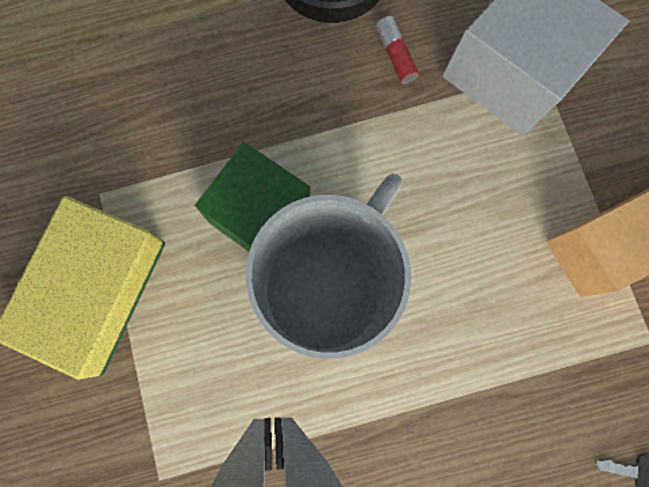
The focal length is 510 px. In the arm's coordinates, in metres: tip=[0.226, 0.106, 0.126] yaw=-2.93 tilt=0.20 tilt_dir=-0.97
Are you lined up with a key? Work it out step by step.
Key: pixel (644, 471)
Spot straight below the gripper: (291, 382)
Gap right in the picture ≈ 0.222 m
Gap up in the picture ≈ -0.064 m
Picture right, in the arm's axes = (cos(yaw), sin(yaw)) = (cos(-2.93), sin(-2.93)) = (-0.978, -0.210)
Picture up, in the arm's axes = (-sin(yaw), cos(yaw)) = (0.210, -0.978)
Move = gap right * picture right + gap up * picture up = 0.222 * (-0.978, -0.210) + (-0.064) * (0.210, -0.978) = (-0.231, 0.016) m
Goal = tip + move = (0.226, 0.106) + (-0.231, 0.016) = (-0.005, 0.122) m
Length of the move = sqrt((-0.231)^2 + 0.016^2) = 0.232 m
Lined up (within 0.02 m)? 0.232 >= 0.02, so no
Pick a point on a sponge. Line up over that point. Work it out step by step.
Sponge: pixel (79, 290)
Spot straight below the gripper: (291, 382)
Gap right in the picture ≈ -0.133 m
Gap up in the picture ≈ 0.066 m
Picture right, in the arm's axes = (cos(yaw), sin(yaw)) = (cos(-2.93), sin(-2.93)) = (-0.978, -0.210)
Picture up, in the arm's axes = (-sin(yaw), cos(yaw)) = (0.210, -0.978)
Move = gap right * picture right + gap up * picture up = -0.133 * (-0.978, -0.210) + 0.066 * (0.210, -0.978) = (0.144, -0.037) m
Goal = tip + move = (0.226, 0.106) + (0.144, -0.037) = (0.370, 0.069) m
Length of the move = sqrt(0.144^2 + (-0.037)^2) = 0.149 m
Lined up before moving (within 0.02 m)? 0.149 >= 0.02, so no
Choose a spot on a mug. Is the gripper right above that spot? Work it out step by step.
Mug: pixel (330, 273)
Spot straight below the gripper: (291, 382)
Gap right in the picture ≈ 0.031 m
Gap up in the picture ≈ 0.072 m
Picture right, in the arm's axes = (cos(yaw), sin(yaw)) = (cos(-2.93), sin(-2.93)) = (-0.978, -0.210)
Picture up, in the arm's axes = (-sin(yaw), cos(yaw)) = (0.210, -0.978)
Move = gap right * picture right + gap up * picture up = 0.031 * (-0.978, -0.210) + 0.072 * (0.210, -0.978) = (-0.015, -0.077) m
Goal = tip + move = (0.226, 0.106) + (-0.015, -0.077) = (0.211, 0.029) m
Length of the move = sqrt((-0.015)^2 + (-0.077)^2) = 0.078 m
Lined up (within 0.02 m)? 0.078 >= 0.02, so no
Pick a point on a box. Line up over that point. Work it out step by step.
Box: pixel (530, 54)
Spot straight below the gripper: (291, 382)
Gap right in the picture ≈ 0.162 m
Gap up in the picture ≈ 0.197 m
Picture right, in the arm's axes = (cos(yaw), sin(yaw)) = (cos(-2.93), sin(-2.93)) = (-0.978, -0.210)
Picture up, in the arm's axes = (-sin(yaw), cos(yaw)) = (0.210, -0.978)
Move = gap right * picture right + gap up * picture up = 0.162 * (-0.978, -0.210) + 0.197 * (0.210, -0.978) = (-0.117, -0.227) m
Goal = tip + move = (0.226, 0.106) + (-0.117, -0.227) = (0.109, -0.121) m
Length of the move = sqrt((-0.117)^2 + (-0.227)^2) = 0.255 m
Lined up before moving (within 0.02 m)? 0.255 >= 0.02, so no
